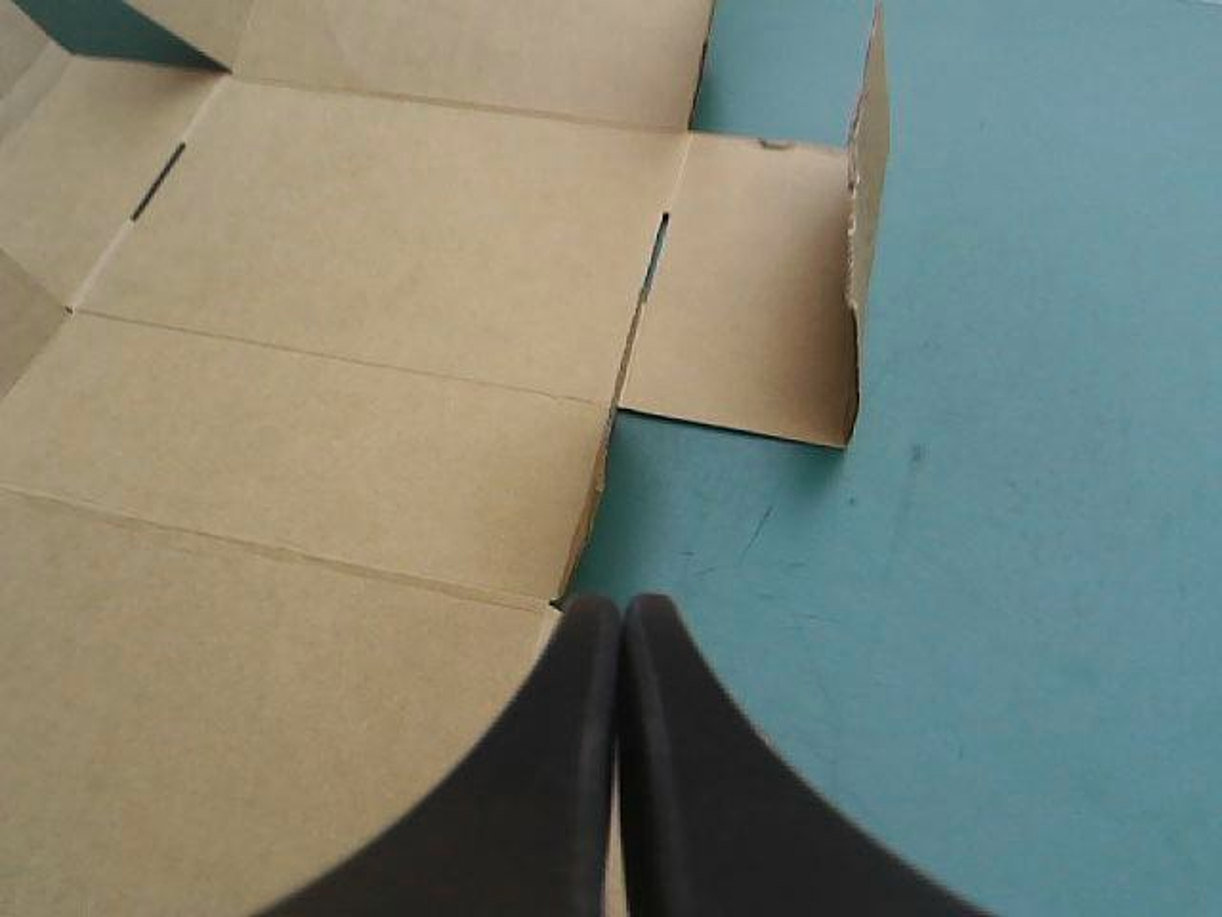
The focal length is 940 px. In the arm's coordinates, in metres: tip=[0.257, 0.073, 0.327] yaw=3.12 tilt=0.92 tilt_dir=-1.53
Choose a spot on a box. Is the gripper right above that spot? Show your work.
Box: pixel (380, 268)
Where the gripper would land: (661, 874)
Gap right in the image: about -0.134 m
Gap up in the image: about 0.269 m
Image right, in the arm's axes = (cos(yaw), sin(yaw)) = (cos(3.12), sin(3.12)) = (-1.000, 0.022)
Image up, in the arm's axes = (-sin(yaw), cos(yaw)) = (-0.022, -1.000)
Move = gap right * image right + gap up * image up = -0.134 * (-1.000, 0.022) + 0.269 * (-0.022, -1.000) = (0.128, -0.272) m
Goal = tip + move = (0.257, 0.073) + (0.128, -0.272) = (0.385, -0.199) m
Distance to move = sqrt(0.128^2 + (-0.272)^2) = 0.301 m
Lined up (within 0.02 m)? 0.301 >= 0.02, so no
